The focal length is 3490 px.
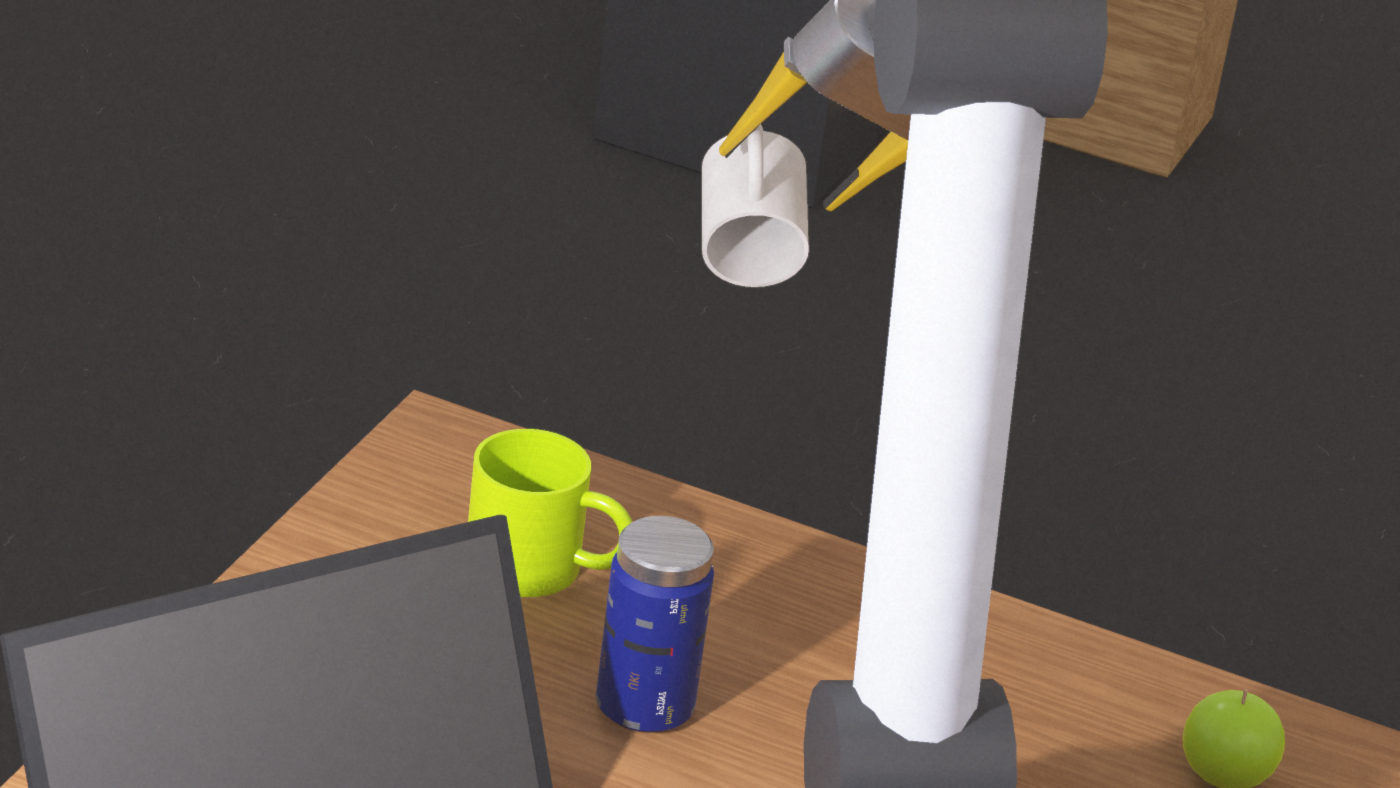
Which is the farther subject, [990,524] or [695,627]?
[695,627]

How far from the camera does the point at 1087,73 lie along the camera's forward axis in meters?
1.758

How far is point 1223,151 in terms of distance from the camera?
14.427ft

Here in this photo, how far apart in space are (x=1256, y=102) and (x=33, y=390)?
5.605ft

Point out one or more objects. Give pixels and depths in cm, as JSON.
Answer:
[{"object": "jar", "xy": [655, 624], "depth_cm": 207.0}]

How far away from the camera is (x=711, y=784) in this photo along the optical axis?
2.086 m

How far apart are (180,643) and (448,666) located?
0.163m

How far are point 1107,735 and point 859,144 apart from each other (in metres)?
2.144

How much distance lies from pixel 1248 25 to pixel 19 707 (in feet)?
10.285

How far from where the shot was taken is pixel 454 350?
3801mm

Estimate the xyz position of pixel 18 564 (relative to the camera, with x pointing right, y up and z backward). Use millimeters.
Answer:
(-661, -165, -3386)

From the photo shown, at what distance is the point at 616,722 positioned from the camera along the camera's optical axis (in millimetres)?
2116

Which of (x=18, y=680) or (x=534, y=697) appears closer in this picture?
(x=18, y=680)

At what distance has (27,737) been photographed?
185.8 cm

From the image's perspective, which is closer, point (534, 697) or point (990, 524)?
point (990, 524)

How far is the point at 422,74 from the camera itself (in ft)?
14.203

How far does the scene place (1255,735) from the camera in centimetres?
210.6

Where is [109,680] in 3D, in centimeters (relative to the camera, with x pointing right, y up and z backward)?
(-31.8, -15.4, -188.0)
